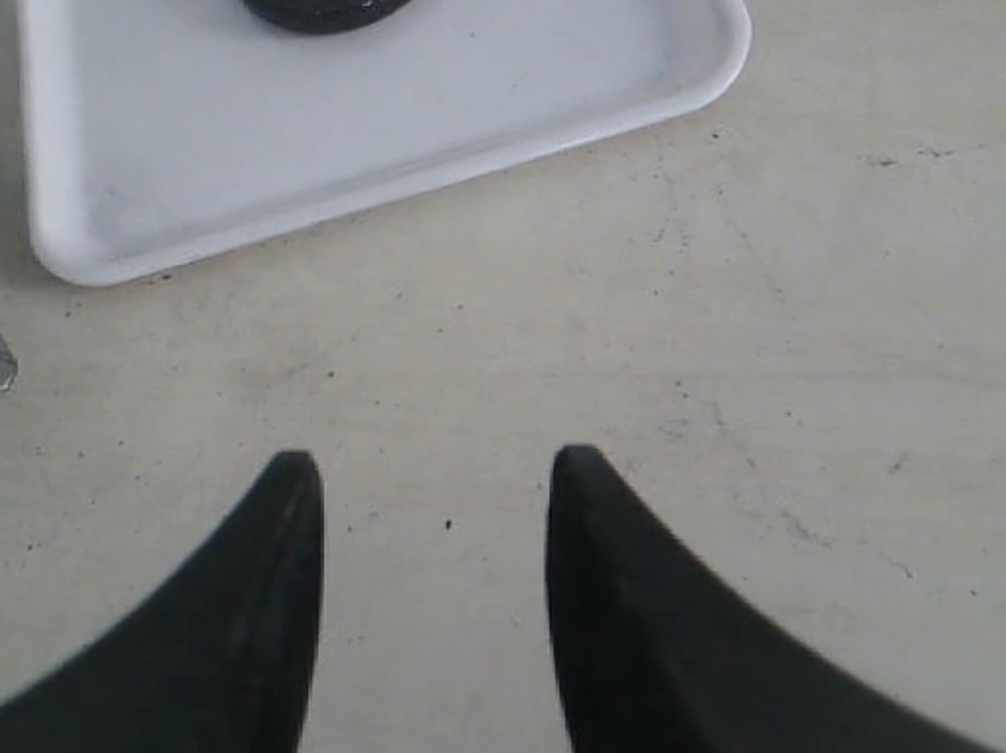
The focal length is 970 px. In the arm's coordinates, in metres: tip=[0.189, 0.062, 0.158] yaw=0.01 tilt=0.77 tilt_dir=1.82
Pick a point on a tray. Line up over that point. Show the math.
Tray: at (194, 129)
Spot straight below the gripper: (559, 597)
Gap right in the image: about -0.130 m
Gap up in the image: about 0.167 m
Image right, in the arm's axes = (cos(yaw), sin(yaw)) = (cos(0.01), sin(0.01)) = (1.000, 0.010)
Image up, in the arm's axes = (-sin(yaw), cos(yaw)) = (-0.010, 1.000)
Move = gap right * image right + gap up * image up = -0.130 * (1.000, 0.010) + 0.167 * (-0.010, 1.000) = (-0.132, 0.166) m
Goal = tip + move = (0.189, 0.062) + (-0.132, 0.166) = (0.057, 0.228) m
Length of the move = sqrt((-0.132)^2 + 0.166^2) = 0.212 m
Lined up before the move (within 0.02 m)? 0.212 >= 0.02, so no
